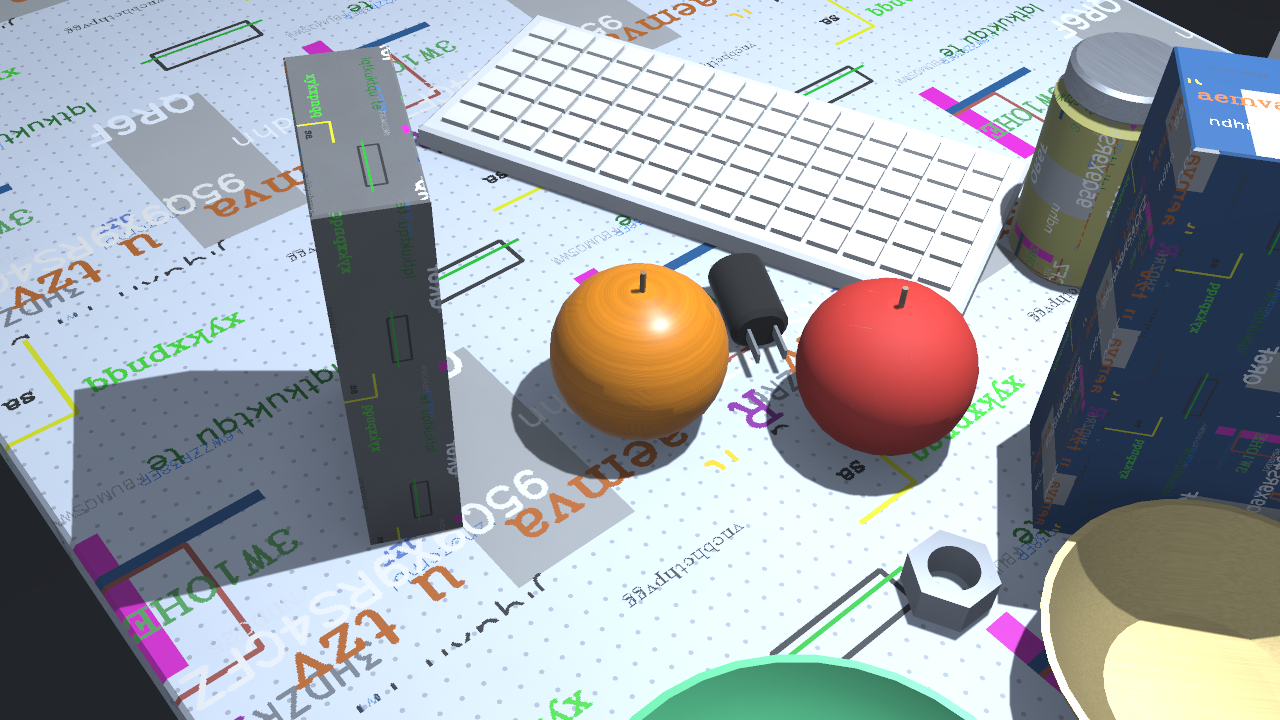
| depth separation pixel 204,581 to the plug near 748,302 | 3.5 inches. |
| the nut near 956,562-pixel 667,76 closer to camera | The nut near 956,562. |
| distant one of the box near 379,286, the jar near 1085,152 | The jar. |
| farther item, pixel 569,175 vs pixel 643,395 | Pixel 569,175. |
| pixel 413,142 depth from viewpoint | 16.9 inches. |
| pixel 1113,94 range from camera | 22.3 inches. |
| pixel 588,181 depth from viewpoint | 26.3 inches. |
